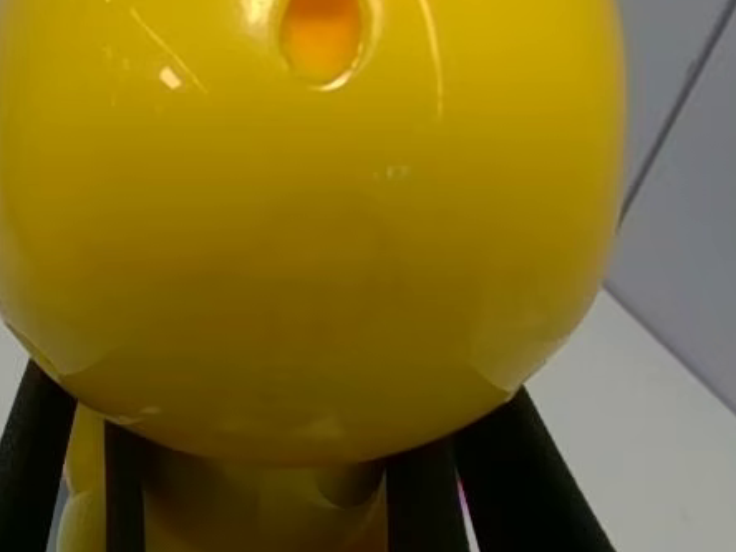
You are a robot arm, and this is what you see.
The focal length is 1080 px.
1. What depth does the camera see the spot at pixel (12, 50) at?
~7.5 cm
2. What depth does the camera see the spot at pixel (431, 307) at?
~7.7 cm
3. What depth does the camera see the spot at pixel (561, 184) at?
~7.8 cm
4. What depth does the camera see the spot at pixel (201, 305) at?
~7.4 cm
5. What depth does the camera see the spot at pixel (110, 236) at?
~7.2 cm
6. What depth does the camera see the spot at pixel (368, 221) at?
~7.3 cm
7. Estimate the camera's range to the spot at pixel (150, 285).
~7.3 cm
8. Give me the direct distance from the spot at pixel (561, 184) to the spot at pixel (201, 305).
~2.6 cm
